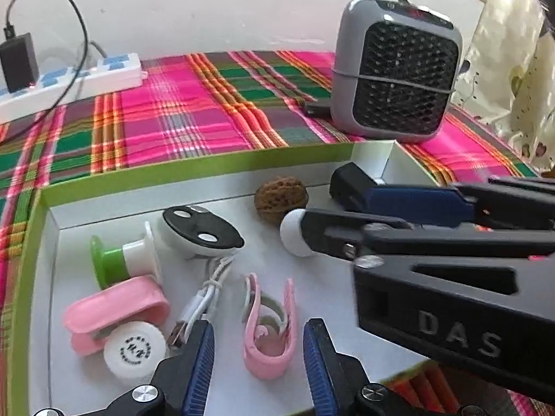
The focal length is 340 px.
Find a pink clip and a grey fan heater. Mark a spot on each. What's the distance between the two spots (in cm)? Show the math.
Pink clip: pixel (271, 334), depth ≈ 13.9 cm
Grey fan heater: pixel (398, 52), depth ≈ 22.2 cm
Offset across the image ≈ 22.1 cm
Depth offset = 22.2 - 13.9 = 8.3 cm
Total distance = √(offset across the image² + depth offset²) = √(22.1² + 8.3²) = 23.6 cm
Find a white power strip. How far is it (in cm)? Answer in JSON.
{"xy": [114, 74], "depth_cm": 31.7}
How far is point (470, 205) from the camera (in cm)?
12.2
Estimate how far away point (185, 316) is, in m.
0.146
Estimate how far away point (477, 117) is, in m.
0.616
